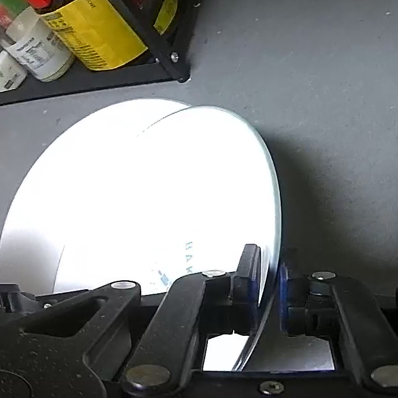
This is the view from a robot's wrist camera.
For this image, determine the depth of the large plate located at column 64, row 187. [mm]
242 mm.
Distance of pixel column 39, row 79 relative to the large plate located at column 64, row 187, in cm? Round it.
19 cm.
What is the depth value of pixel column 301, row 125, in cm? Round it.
26 cm.
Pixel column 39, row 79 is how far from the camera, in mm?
381 mm.
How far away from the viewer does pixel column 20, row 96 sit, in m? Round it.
0.40 m.
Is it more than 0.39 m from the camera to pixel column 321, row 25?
No.
